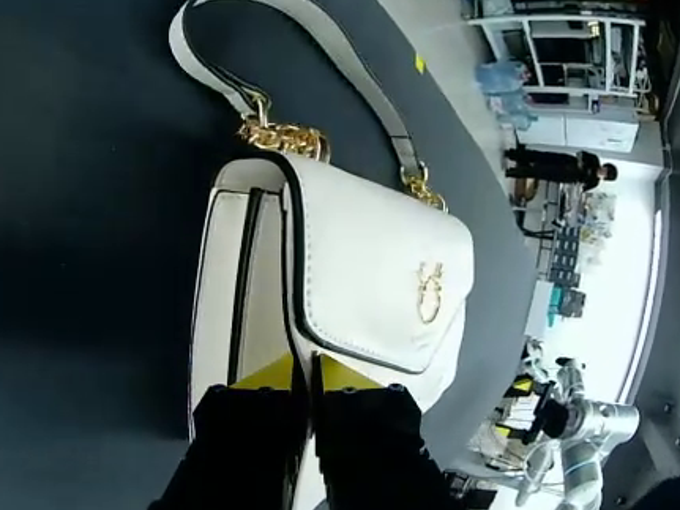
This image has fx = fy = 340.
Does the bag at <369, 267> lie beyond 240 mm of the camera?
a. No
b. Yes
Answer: a
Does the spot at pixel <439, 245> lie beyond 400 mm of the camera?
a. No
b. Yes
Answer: a
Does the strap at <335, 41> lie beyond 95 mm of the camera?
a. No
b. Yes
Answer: b
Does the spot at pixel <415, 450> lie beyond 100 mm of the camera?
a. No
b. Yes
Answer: a
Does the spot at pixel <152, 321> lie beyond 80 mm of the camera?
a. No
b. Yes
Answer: b
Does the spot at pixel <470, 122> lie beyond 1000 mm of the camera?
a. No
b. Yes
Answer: b
